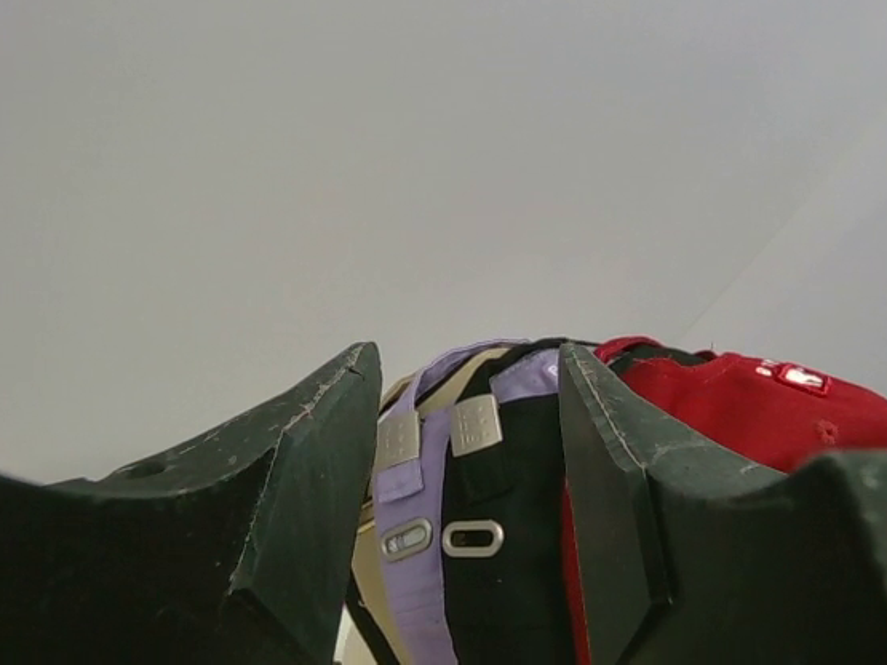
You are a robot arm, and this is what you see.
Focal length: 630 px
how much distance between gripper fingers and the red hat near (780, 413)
12 cm from the fingertips.

